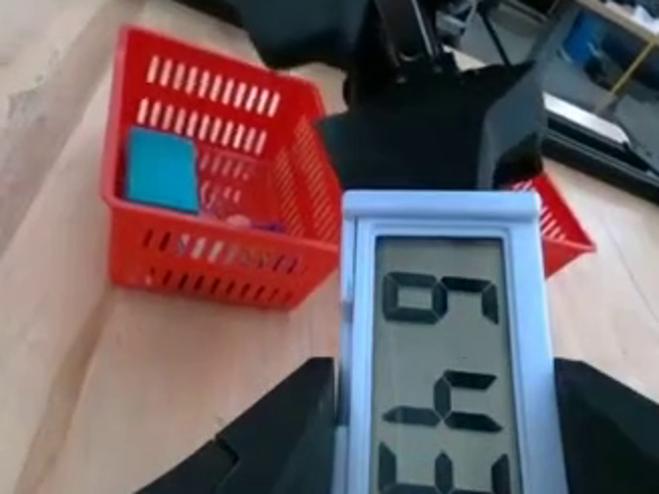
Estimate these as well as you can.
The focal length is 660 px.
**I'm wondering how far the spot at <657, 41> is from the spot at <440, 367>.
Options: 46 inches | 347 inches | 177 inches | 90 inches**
90 inches

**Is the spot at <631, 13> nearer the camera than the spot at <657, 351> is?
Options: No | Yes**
No

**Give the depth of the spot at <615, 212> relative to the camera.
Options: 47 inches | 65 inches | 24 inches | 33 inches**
24 inches

